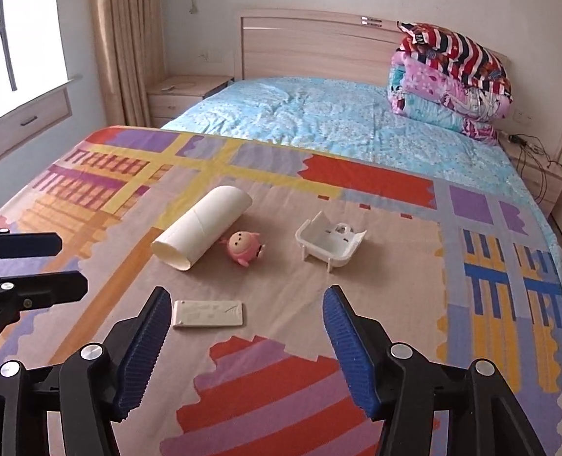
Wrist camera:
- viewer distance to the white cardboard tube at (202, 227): 0.263 meters.
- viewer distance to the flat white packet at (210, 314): 0.230 meters.
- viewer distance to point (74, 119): 1.343 meters.
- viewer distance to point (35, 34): 1.065 meters.
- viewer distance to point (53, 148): 1.255 meters.
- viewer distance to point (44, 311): 0.215 meters.
